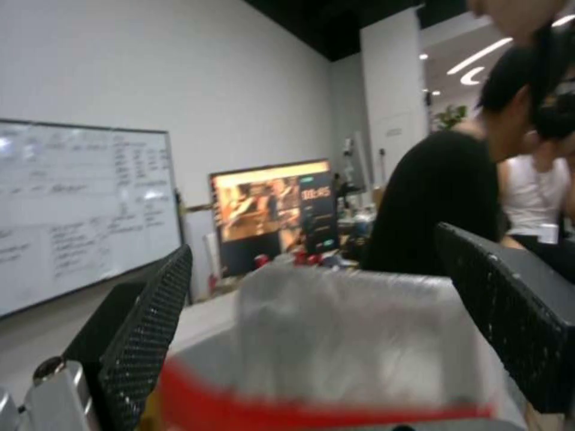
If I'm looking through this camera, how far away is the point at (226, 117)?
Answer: approx. 3534 mm
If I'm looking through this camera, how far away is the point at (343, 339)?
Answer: approx. 401 mm
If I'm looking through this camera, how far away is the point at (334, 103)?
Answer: approx. 5968 mm
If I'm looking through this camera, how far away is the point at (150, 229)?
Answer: approx. 2453 mm
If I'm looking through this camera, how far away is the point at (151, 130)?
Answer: approx. 2507 mm
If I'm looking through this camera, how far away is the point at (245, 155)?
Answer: approx. 3789 mm
